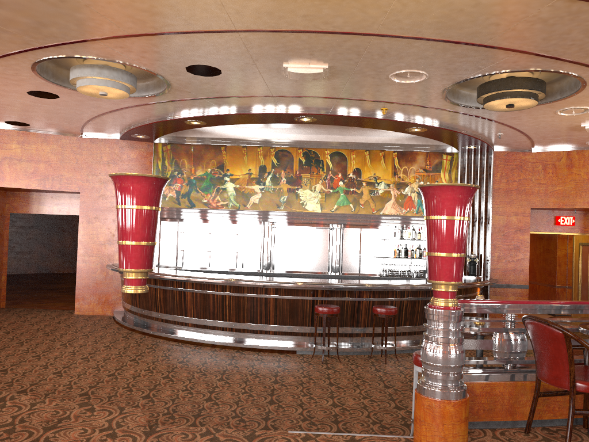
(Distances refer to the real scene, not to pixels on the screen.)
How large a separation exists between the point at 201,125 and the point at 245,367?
13.9 ft

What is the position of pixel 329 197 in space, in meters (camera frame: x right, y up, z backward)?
(0.73, 0.62, -10.46)

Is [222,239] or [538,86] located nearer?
[538,86]

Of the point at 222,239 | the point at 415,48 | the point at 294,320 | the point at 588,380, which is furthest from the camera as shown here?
the point at 222,239

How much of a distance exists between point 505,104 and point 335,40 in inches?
105

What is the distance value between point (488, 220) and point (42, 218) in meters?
17.3

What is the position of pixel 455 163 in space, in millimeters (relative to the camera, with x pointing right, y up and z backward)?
(3299, 1315, -10428)

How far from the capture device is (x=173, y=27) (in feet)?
15.8

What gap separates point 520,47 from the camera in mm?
4985

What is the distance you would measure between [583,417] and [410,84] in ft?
13.6

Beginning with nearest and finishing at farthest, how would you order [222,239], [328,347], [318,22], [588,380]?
[588,380] < [318,22] < [328,347] < [222,239]

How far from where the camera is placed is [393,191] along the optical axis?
1044 cm

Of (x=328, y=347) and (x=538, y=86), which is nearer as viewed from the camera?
(x=538, y=86)

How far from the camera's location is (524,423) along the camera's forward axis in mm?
3559

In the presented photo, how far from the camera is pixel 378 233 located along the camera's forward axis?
34.9 ft

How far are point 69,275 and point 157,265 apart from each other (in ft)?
35.1

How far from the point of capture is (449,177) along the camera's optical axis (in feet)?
34.2

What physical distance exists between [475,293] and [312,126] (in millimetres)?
4266

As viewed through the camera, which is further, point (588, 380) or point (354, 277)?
point (354, 277)

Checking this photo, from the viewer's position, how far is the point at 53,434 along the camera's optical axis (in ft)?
10.3

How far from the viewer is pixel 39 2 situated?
438cm

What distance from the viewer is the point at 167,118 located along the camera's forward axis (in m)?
8.43

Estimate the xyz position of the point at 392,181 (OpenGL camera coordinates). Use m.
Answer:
(2.01, 0.96, -10.45)
